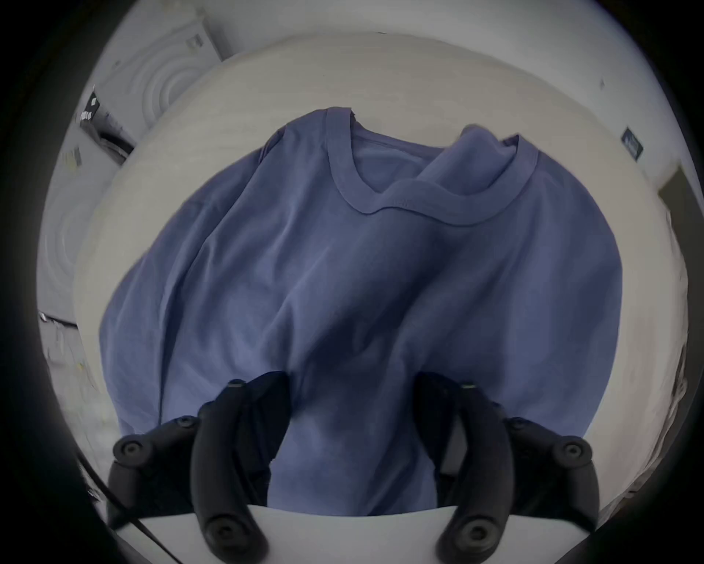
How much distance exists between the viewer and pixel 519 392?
8.6 cm

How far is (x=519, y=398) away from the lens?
0.279 ft

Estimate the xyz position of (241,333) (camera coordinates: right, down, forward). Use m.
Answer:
(-0.071, 0.032, 0.117)

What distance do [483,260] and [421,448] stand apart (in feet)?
0.37

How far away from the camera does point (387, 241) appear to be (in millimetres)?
104

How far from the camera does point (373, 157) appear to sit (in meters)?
0.13

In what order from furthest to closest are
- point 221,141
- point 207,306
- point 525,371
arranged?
point 221,141 → point 207,306 → point 525,371

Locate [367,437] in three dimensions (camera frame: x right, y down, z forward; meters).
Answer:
(0.008, 0.083, 0.091)

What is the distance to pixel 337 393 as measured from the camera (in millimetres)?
100

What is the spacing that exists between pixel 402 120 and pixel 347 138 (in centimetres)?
5.2

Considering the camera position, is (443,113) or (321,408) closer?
(321,408)

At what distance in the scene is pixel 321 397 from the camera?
0.328ft

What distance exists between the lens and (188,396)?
11.5 cm

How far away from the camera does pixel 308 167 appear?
13.0cm

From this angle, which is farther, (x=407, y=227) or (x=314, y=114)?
(x=314, y=114)

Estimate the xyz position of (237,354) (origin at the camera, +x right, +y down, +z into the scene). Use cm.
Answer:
(-7.4, 4.6, 11.5)

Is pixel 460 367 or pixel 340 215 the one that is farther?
pixel 340 215

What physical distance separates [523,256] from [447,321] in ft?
0.22

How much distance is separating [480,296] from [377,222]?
71 mm

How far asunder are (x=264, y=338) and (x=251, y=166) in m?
0.14

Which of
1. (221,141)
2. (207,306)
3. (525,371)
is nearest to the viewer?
(525,371)

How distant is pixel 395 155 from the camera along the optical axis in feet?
0.41

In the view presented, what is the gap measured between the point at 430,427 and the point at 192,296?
177 millimetres
